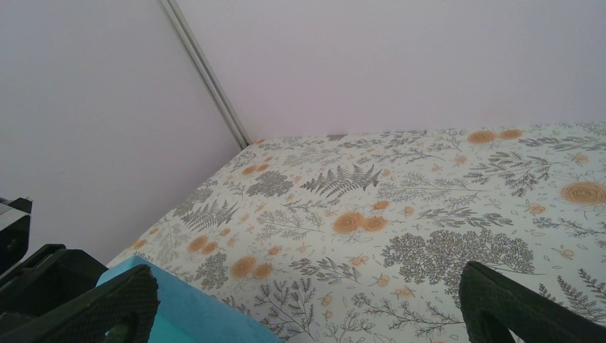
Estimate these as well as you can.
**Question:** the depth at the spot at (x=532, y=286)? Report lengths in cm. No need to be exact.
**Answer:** 28 centimeters.

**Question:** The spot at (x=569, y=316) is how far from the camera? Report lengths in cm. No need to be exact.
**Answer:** Around 6 centimeters.

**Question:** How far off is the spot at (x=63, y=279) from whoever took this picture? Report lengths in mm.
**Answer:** Its depth is about 240 millimeters.

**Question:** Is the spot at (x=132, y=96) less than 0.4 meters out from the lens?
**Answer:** nope

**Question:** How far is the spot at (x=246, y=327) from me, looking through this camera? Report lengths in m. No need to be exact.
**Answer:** Estimated at 0.25 meters.

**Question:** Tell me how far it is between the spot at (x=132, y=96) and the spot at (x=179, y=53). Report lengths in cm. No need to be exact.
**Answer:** Somewhere around 17 centimeters.

